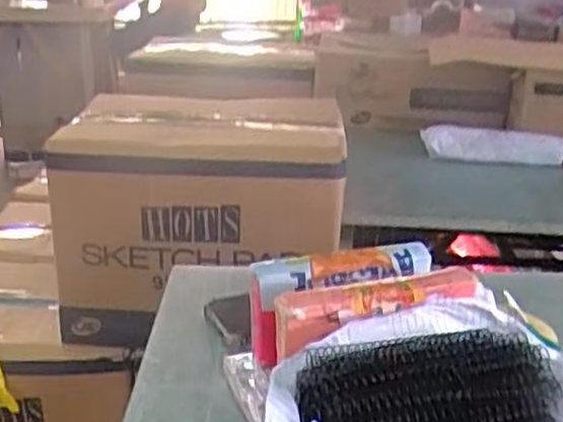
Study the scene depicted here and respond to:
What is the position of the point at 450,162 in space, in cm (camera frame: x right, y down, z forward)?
(41.6, -11.8, 184.1)

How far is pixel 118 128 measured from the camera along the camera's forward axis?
1.471 metres

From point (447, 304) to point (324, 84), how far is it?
172.5cm

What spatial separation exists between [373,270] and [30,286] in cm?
113.6

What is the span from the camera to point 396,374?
485 millimetres

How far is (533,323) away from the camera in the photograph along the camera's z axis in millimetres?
720

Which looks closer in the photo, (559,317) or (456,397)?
(456,397)

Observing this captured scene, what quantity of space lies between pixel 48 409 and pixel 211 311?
2.439 feet

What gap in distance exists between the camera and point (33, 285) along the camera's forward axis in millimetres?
1561

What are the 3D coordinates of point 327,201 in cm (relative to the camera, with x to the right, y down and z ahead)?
(8.0, -1.7, 131.5)

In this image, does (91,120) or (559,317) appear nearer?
(559,317)

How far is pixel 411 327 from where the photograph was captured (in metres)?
0.555

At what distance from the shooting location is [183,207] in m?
1.266

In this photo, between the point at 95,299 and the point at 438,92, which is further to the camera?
the point at 438,92

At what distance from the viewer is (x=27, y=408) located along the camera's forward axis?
1.342 metres

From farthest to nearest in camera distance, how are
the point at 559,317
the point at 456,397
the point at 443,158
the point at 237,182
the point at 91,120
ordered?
the point at 443,158 → the point at 91,120 → the point at 237,182 → the point at 559,317 → the point at 456,397

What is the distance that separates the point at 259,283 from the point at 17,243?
1463mm

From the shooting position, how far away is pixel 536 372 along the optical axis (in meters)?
0.515

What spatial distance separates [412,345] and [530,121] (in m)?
1.586

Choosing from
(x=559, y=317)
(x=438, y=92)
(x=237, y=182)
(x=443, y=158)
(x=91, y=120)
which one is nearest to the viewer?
(x=559, y=317)

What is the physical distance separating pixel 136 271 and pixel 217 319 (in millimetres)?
612

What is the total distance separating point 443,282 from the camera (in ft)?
1.922

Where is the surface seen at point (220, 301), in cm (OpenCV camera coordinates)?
(-6.1, 9.2, 74.7)
